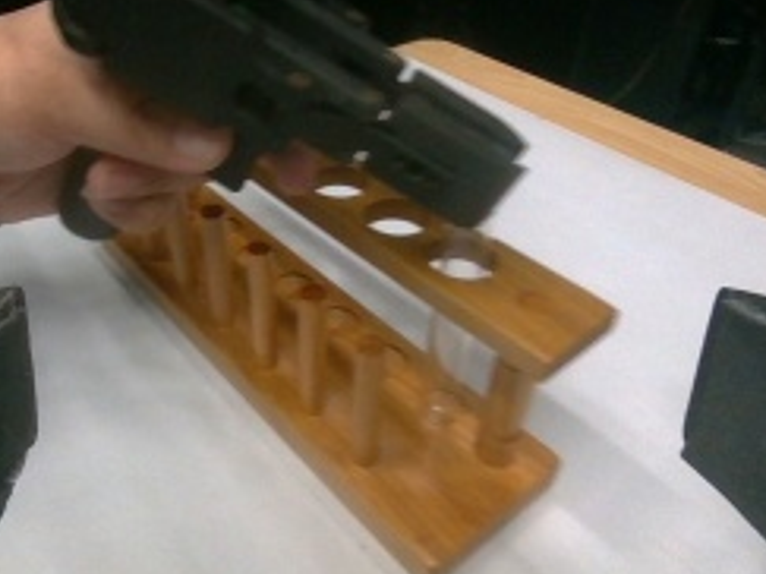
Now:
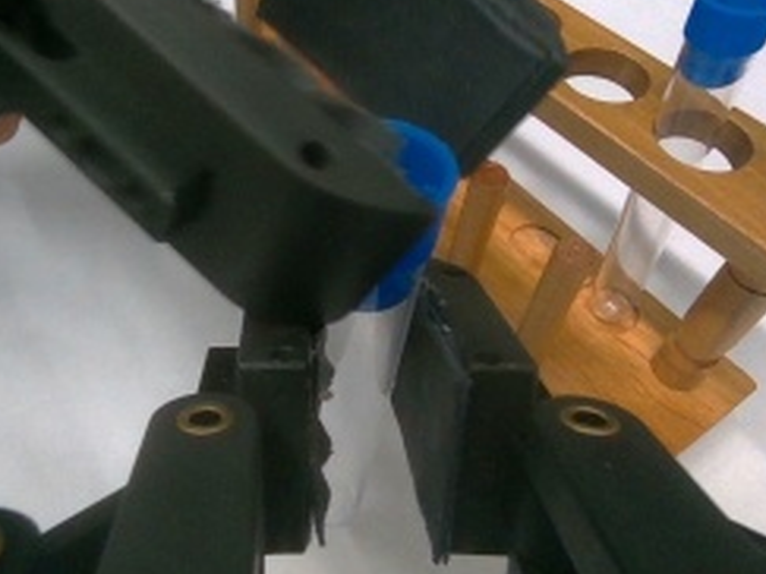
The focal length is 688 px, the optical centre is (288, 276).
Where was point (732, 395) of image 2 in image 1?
[538, 467]
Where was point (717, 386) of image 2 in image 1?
[525, 460]
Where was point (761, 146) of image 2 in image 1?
[505, 262]
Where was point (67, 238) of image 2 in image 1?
out of view
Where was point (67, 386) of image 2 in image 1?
out of view
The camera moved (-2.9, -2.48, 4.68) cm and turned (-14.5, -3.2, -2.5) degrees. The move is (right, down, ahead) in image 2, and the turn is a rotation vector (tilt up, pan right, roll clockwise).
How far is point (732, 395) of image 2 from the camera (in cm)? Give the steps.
Same point in image 1: (538, 467)
Lens distortion: small
Without the rotation = (538, 467) rotated by (14.5, 3.2, 2.5) degrees = (567, 302)
Disparity in x = 567 - 732 = -165 px
Pixels from centre = 567 - 288 = 279 px
Depth = (focal length · move right - pixels from centre · move ahead) / disparity = (688 · (-2.9) - 279 · 4.68) / (-165) = (-1995.2 - 1305.72) / (-165) = -3300.92 / (-165) = 20.0 cm
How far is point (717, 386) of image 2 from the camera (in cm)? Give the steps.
Same point in image 1: (525, 460)
Lens distortion: small
Without the rotation = (525, 460) rotated by (14.5, 3.2, 2.5) degrees = (555, 294)
Disparity in x = 555 - 717 = -162 px
Pixels from centre = 555 - 288 = 267 px
Depth = (focal length · move right - pixels from centre · move ahead) / disparity = (688 · (-2.9) - 267 · 4.68) / (-162) = (-1995.2 - 1249.56) / (-162) = -3244.76 / (-162) = 20.0 cm
